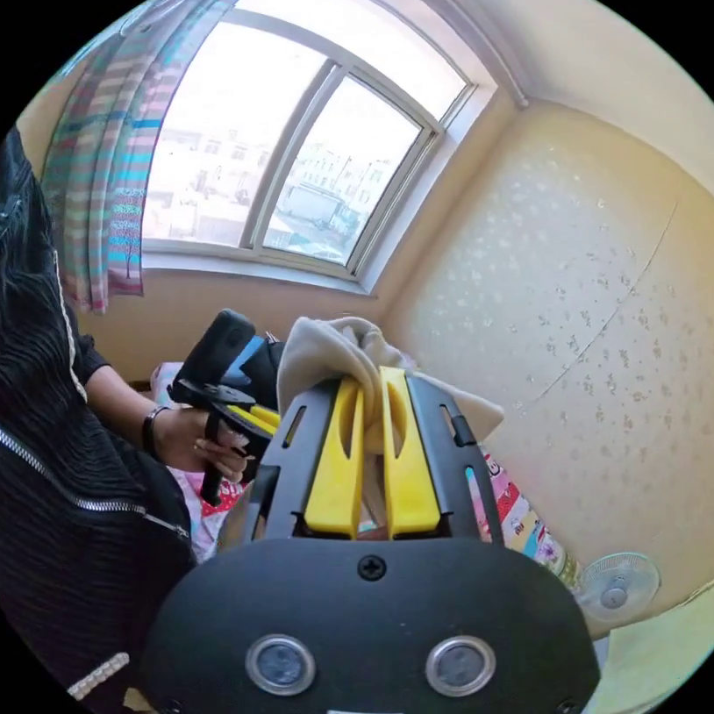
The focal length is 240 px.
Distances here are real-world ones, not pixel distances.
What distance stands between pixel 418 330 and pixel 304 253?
3.157 ft

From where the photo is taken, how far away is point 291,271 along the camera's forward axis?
142.5 cm

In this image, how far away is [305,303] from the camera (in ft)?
4.88

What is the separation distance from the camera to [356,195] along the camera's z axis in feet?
4.51

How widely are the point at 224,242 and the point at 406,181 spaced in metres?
1.21

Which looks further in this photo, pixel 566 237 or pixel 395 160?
pixel 395 160

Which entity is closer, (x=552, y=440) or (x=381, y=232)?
(x=552, y=440)

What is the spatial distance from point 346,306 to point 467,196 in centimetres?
117.9

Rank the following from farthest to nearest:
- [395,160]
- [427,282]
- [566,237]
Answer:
[427,282]
[395,160]
[566,237]

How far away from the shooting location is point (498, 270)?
1.31 m

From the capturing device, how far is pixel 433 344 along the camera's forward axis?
1.68m

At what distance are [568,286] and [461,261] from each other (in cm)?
70.8

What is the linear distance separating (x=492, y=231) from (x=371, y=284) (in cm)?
91.1

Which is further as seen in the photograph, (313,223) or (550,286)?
(313,223)

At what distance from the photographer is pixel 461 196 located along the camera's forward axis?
4.735 feet

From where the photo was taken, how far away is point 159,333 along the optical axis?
1072mm

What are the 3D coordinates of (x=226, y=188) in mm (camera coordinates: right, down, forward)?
(-657, -855, 976)

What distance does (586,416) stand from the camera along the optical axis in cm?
92.1

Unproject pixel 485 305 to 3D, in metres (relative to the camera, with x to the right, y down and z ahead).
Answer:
(0.799, -0.333, 1.391)

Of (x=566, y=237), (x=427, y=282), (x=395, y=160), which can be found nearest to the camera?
(x=566, y=237)

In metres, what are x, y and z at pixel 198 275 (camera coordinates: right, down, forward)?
(-0.773, -0.406, 1.030)

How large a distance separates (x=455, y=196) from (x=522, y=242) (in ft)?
1.91

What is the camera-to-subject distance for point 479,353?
4.689 ft
